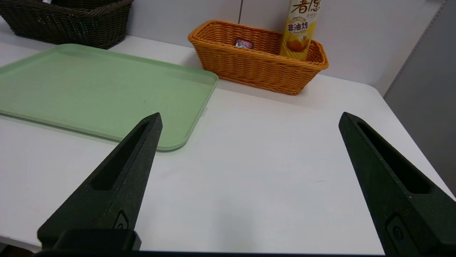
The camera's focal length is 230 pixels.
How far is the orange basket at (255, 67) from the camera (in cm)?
45.5
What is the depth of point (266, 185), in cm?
30.4
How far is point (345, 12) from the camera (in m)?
0.548
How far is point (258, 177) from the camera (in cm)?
31.4
